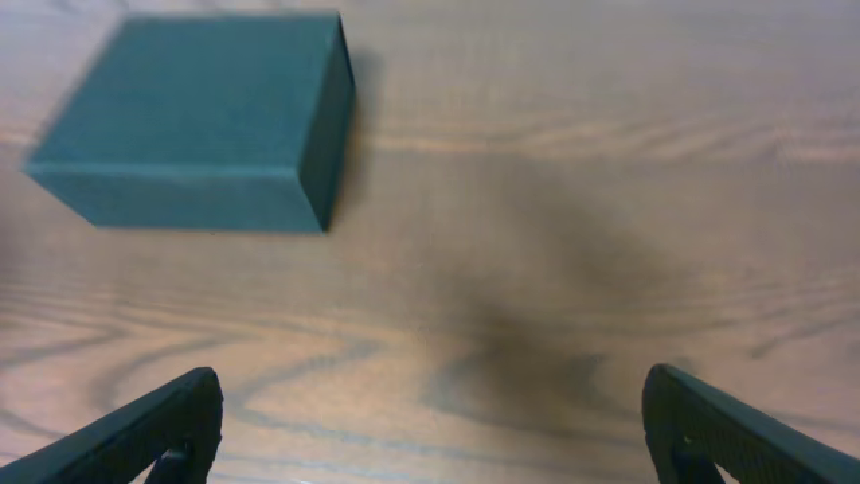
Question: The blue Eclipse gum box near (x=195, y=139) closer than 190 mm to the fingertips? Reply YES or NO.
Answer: NO.

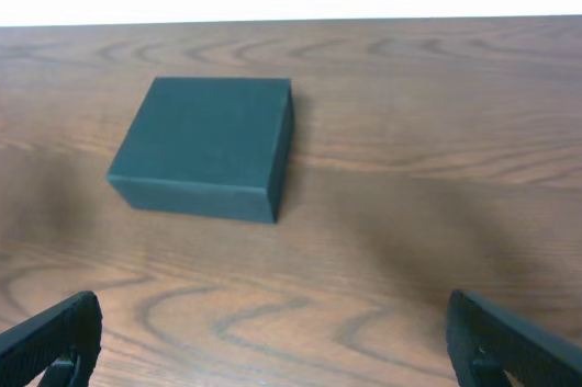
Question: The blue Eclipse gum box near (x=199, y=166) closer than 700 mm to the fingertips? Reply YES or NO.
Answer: YES.

